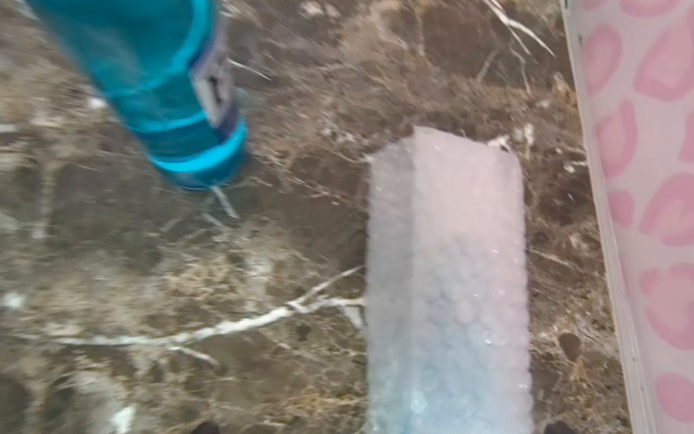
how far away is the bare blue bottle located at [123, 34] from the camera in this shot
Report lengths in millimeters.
116mm
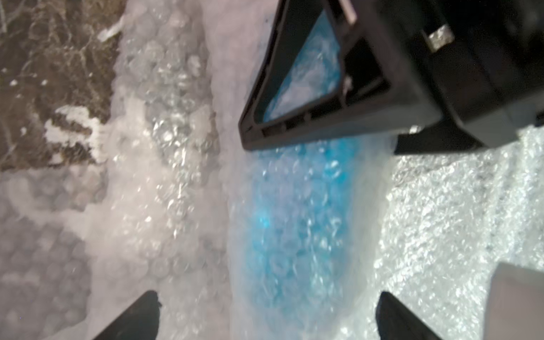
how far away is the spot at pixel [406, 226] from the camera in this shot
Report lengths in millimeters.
179mm
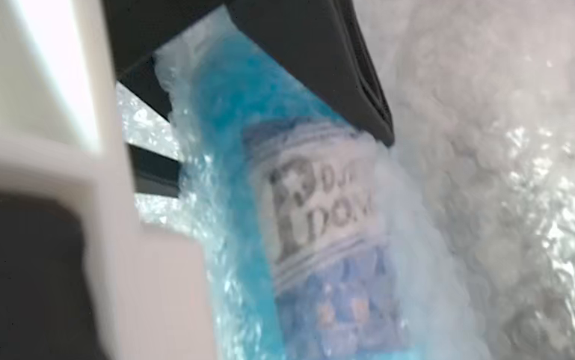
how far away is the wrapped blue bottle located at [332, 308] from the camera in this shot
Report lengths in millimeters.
131mm
